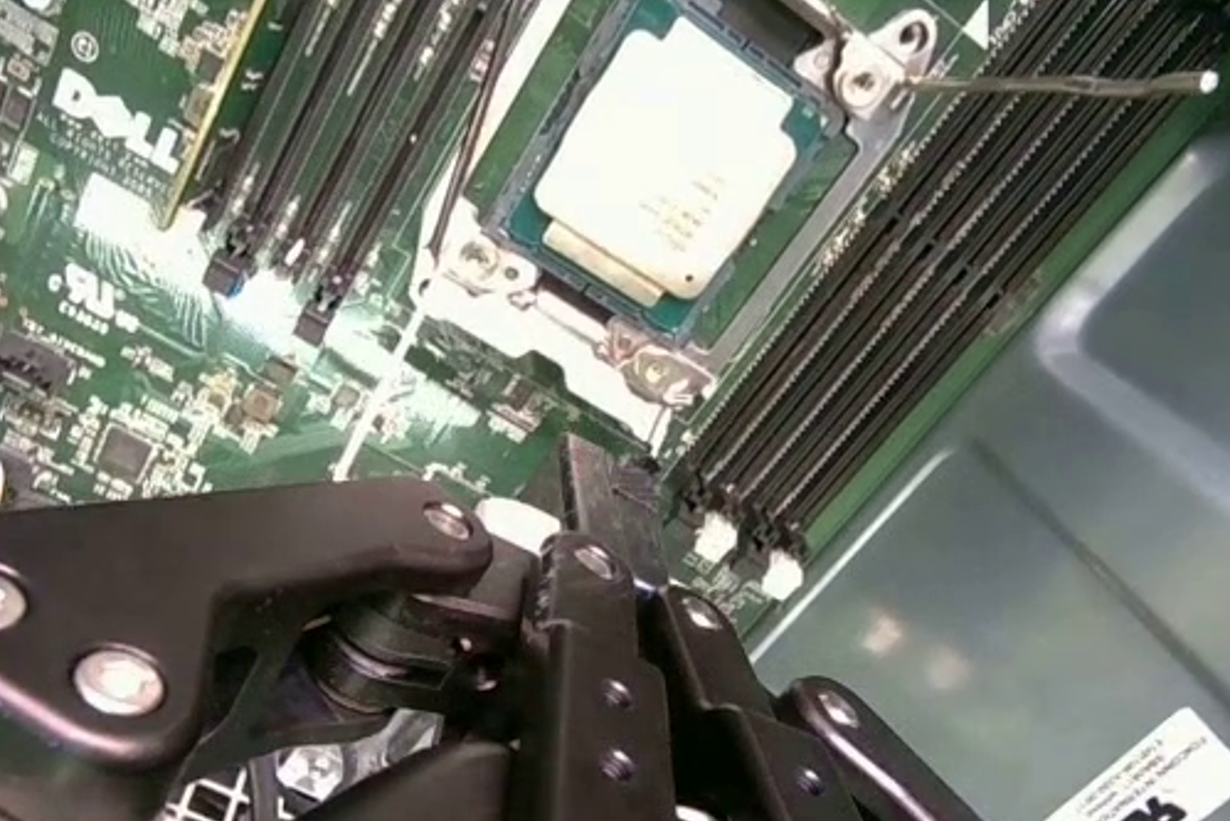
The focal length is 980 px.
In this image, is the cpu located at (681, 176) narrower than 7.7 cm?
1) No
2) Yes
2
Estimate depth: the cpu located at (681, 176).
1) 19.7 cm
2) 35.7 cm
1
